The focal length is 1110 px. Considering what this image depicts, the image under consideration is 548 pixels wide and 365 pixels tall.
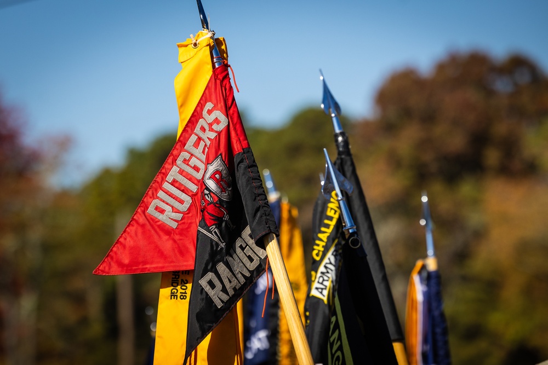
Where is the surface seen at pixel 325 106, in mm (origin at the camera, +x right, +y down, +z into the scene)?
(308, -450, 6602)

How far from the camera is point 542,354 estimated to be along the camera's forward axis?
24.6 metres

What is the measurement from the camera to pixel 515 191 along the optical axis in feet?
96.2

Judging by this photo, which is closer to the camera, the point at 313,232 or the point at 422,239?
the point at 313,232

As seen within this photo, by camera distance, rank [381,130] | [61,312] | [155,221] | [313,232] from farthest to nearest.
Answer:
[381,130] → [61,312] → [313,232] → [155,221]

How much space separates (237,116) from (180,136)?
0.29m

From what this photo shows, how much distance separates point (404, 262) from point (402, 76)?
8456 mm

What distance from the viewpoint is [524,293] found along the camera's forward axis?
25.8 metres

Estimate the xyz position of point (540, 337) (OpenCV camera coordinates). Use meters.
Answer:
(5.86, 3.41, 24.41)

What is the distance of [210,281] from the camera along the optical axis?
4.59 m

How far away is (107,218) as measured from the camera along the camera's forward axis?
32.4 m

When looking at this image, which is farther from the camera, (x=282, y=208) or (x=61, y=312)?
(x=61, y=312)

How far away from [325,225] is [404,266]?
2492 centimetres

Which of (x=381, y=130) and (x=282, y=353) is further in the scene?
(x=381, y=130)

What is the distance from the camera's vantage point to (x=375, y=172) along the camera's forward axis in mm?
32937

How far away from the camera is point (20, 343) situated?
2761cm

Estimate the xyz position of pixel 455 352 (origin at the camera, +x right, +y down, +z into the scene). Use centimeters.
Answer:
(427, 399, 2608)

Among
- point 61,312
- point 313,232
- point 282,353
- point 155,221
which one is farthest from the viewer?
point 61,312

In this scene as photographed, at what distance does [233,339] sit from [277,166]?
30.5m

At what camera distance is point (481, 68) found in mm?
36531

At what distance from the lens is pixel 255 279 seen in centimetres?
472

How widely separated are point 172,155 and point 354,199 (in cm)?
141

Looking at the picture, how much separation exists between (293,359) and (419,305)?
110cm
